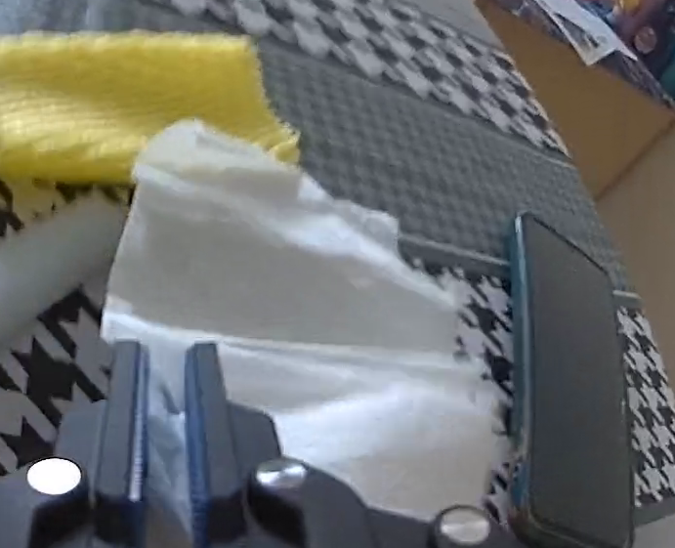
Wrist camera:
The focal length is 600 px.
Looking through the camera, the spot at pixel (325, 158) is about 237 millimeters away.
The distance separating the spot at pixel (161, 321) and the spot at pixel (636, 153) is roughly 1056 millimeters.
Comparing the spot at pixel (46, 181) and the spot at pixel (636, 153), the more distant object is the spot at pixel (636, 153).
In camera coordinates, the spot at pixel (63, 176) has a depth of 158 millimeters.
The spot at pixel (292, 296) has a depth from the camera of 162 millimeters.
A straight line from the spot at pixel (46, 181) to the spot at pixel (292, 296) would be 80 millimeters long.
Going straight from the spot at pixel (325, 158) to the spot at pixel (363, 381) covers 115 millimeters.
